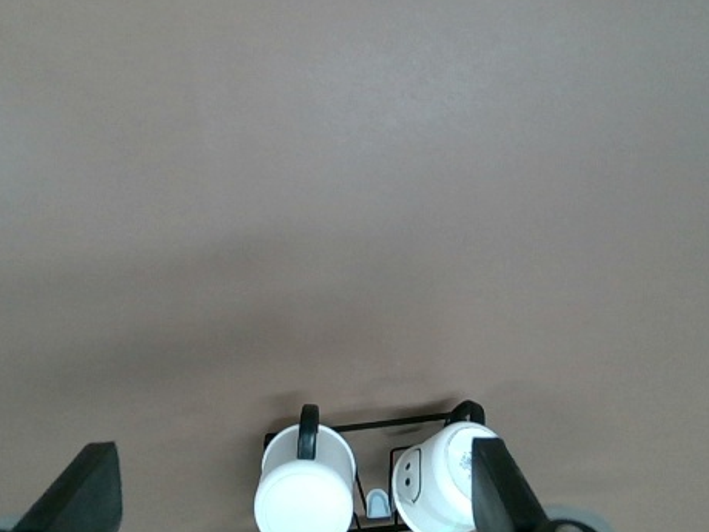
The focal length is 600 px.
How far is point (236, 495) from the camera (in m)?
0.66
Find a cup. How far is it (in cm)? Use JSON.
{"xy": [304, 500], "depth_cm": 51.0}
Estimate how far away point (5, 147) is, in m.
0.61
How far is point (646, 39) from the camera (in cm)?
60.1
